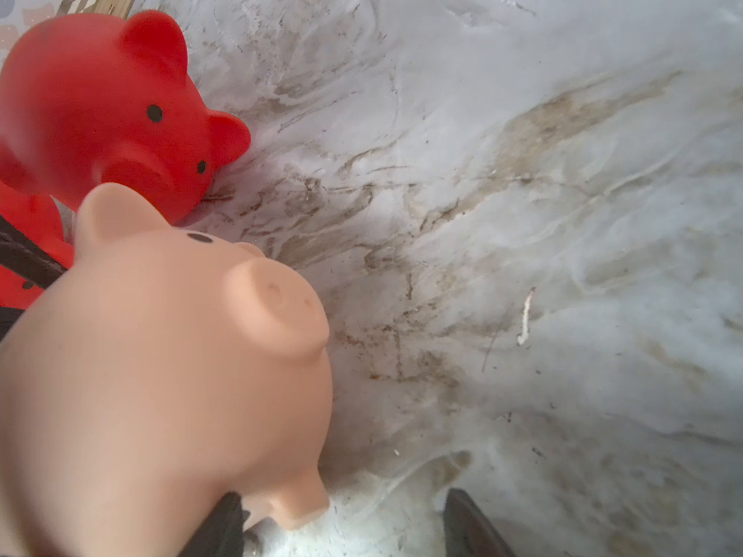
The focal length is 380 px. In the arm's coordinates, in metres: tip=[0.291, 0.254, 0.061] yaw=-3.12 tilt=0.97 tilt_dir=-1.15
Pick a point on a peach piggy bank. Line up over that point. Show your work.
Peach piggy bank: at (152, 398)
Where the gripper would land: (411, 500)
Error right in the image ~ -0.029 m
Error up in the image ~ 0.023 m
Image right, in the arm's axes = (cos(yaw), sin(yaw)) = (cos(-3.12), sin(-3.12)) = (-1.000, -0.022)
Image up, in the arm's axes = (-sin(yaw), cos(yaw)) = (0.022, -1.000)
Move = error right * image right + error up * image up = -0.029 * (-1.000, -0.022) + 0.023 * (0.022, -1.000) = (0.030, -0.022) m
New position = tip + move = (0.291, 0.254) + (0.030, -0.022) = (0.321, 0.232) m
Length of the move = sqrt(0.030**2 + (-0.022)**2) = 0.037 m
Already lined up (within 0.02 m)? 0.037 >= 0.02, so no
